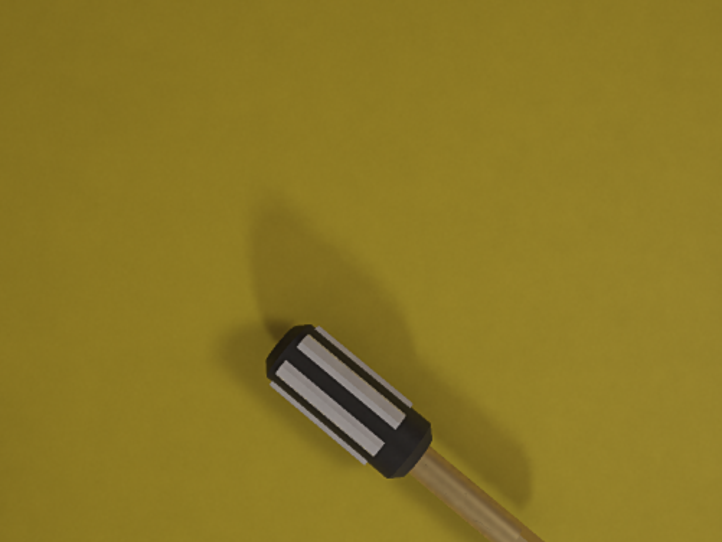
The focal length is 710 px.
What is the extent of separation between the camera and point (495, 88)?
0.207 m

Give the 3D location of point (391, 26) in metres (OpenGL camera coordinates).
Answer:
(0.009, 0.073, -0.211)

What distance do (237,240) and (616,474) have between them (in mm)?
127

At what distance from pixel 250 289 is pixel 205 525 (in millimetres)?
70

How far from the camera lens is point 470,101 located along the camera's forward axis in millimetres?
208

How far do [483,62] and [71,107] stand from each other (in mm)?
125

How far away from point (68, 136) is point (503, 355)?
146 millimetres

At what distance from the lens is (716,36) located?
202mm

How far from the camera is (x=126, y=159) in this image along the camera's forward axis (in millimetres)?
216

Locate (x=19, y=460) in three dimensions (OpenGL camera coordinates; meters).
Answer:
(-0.101, -0.056, -0.213)

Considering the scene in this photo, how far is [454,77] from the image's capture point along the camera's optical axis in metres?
0.208

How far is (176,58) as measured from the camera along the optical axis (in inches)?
8.51

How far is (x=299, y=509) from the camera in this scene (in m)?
0.205

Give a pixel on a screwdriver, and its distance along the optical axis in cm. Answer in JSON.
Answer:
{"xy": [388, 433], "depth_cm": 18.5}

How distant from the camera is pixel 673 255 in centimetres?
20.0
